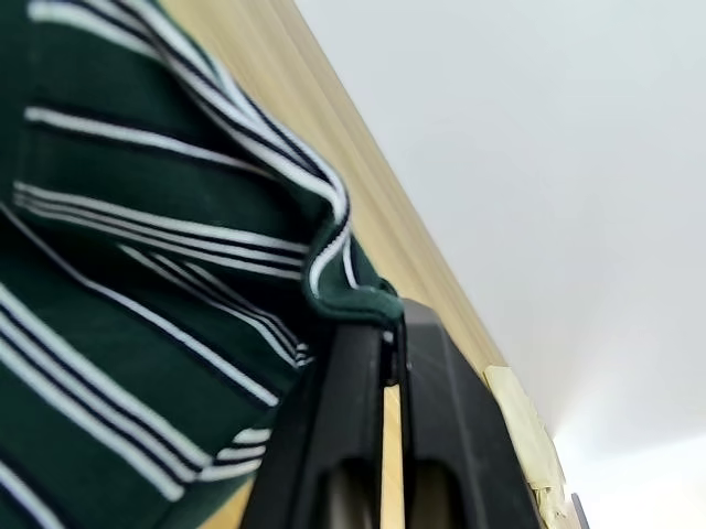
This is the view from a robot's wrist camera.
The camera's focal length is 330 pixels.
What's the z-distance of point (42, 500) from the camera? roughly 94 millimeters
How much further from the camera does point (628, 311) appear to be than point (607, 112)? roughly 95 millimeters
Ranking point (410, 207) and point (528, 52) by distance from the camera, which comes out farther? point (410, 207)
